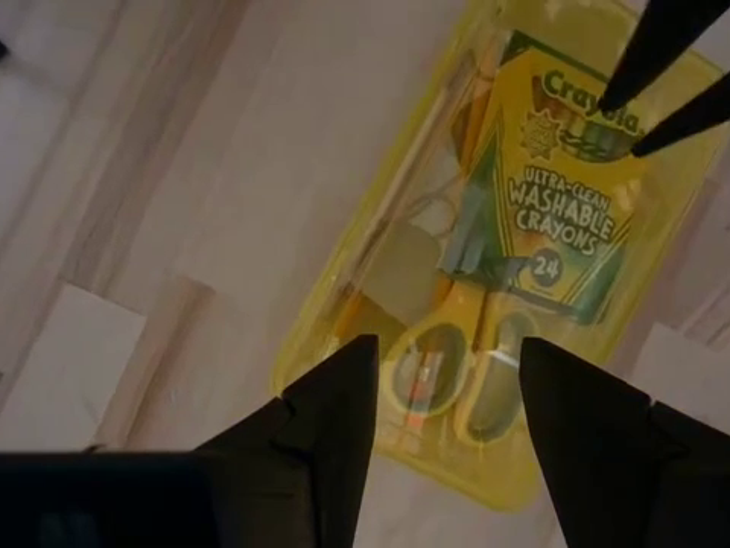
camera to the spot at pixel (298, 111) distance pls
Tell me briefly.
Roughly 23.5cm.
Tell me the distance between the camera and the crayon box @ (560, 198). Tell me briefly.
Depth: 20.9cm.
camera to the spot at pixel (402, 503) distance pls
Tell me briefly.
Roughly 24.5cm.
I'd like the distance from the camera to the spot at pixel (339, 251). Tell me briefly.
Looks like 23.8cm.
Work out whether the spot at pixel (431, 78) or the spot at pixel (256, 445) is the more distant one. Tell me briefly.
The spot at pixel (431, 78).
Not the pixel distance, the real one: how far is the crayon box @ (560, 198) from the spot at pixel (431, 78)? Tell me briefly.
About 8.5cm.
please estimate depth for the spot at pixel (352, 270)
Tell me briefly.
I'd say 23.9cm.
